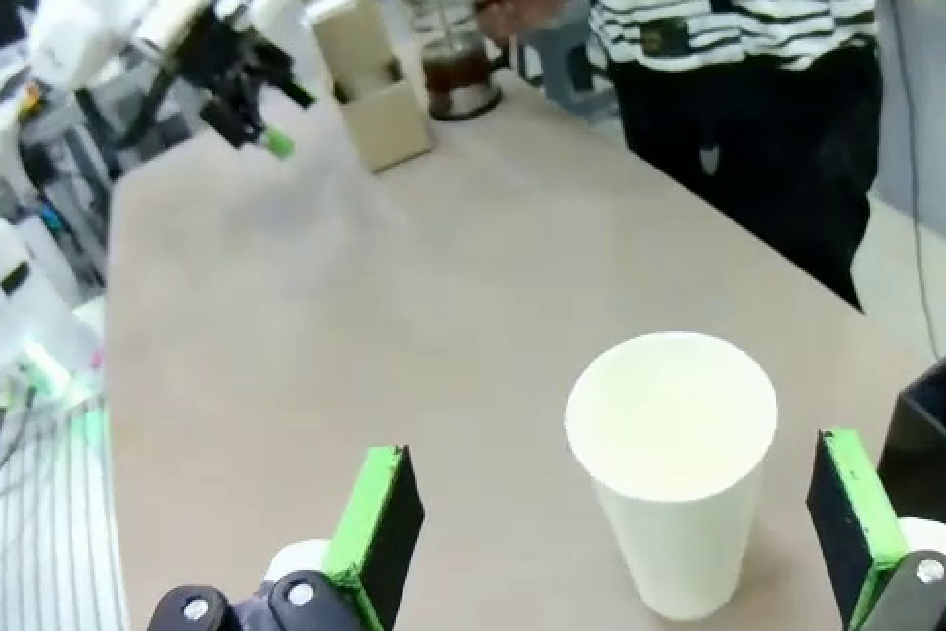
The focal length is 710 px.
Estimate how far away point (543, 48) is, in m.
2.417
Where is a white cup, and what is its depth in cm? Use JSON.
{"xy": [670, 424], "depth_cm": 33.6}
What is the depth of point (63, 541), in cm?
63.7
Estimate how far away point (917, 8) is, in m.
2.985
